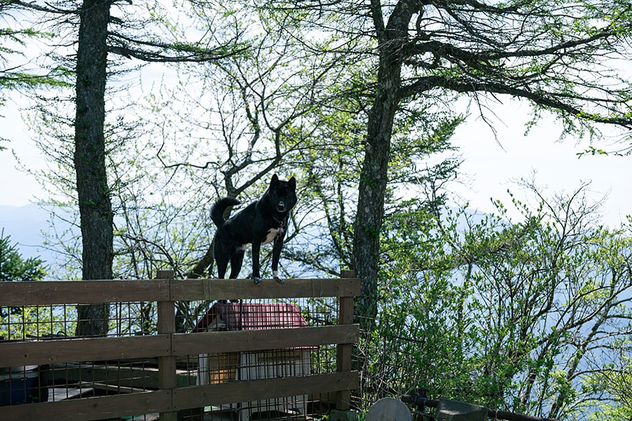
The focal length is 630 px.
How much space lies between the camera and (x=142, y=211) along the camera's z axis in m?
14.4

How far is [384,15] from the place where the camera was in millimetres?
10609

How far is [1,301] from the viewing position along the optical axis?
5.12 metres

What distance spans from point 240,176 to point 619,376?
907 centimetres

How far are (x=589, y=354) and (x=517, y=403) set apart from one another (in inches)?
133

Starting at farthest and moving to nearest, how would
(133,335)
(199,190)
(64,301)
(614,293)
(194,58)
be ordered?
(199,190) → (194,58) → (614,293) → (133,335) → (64,301)

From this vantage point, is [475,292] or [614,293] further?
[614,293]

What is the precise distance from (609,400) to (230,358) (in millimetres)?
5905

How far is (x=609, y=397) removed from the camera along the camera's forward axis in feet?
30.8

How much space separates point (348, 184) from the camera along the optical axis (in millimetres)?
15484

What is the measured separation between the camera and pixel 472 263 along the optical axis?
850 cm

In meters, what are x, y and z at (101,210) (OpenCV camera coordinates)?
(-3.87, 0.01, 11.45)

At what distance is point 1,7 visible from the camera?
11.5m

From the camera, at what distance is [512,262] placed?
7.96 m

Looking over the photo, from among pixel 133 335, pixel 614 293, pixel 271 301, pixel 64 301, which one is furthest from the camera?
pixel 614 293

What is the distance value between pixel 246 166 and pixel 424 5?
233 inches

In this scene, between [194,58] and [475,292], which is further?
[194,58]

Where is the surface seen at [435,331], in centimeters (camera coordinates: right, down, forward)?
(129, 132, 690)

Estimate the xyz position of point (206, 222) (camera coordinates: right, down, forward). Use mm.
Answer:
(-2512, 281, 14500)

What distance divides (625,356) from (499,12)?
532cm

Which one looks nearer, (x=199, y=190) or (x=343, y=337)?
(x=343, y=337)

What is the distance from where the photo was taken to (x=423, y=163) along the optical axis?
15867 mm

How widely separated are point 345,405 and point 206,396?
1.75 meters
